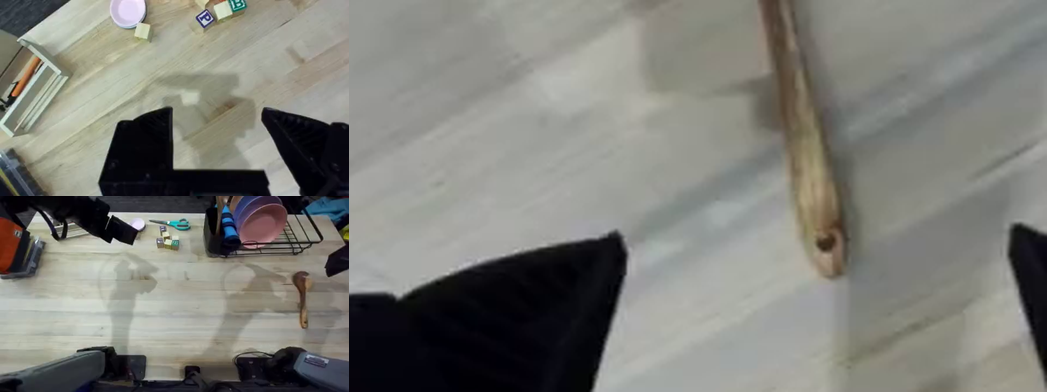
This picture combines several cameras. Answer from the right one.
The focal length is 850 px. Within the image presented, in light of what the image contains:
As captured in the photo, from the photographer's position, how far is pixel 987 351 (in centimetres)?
41.2

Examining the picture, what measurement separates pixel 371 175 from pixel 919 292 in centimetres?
25.1

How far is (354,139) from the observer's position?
1.239 ft

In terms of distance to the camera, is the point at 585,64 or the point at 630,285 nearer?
the point at 585,64

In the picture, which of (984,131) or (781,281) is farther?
(781,281)

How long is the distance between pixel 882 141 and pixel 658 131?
9.9 centimetres

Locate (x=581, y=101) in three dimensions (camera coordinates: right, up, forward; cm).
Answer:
(-4.9, 4.0, 37.2)

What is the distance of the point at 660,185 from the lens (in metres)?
0.38

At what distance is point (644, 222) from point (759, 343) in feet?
0.27

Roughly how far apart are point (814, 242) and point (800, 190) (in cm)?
2.5

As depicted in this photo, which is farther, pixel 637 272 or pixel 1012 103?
pixel 637 272

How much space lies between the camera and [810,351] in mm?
412

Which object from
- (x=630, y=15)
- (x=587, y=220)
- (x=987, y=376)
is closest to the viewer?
(x=630, y=15)

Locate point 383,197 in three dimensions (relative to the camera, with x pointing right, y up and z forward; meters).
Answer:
(-0.133, 0.000, 0.386)

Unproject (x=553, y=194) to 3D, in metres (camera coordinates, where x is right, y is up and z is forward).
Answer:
(-0.062, 0.001, 0.386)

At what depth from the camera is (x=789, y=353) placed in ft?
1.35

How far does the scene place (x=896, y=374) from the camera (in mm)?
417

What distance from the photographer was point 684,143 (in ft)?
1.24

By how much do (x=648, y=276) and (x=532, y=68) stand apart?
0.11m

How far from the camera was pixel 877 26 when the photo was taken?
1.178ft

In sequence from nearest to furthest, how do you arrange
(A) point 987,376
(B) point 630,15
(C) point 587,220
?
(B) point 630,15
(C) point 587,220
(A) point 987,376

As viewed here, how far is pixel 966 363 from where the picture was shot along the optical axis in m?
0.41

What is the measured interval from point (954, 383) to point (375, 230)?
280 mm
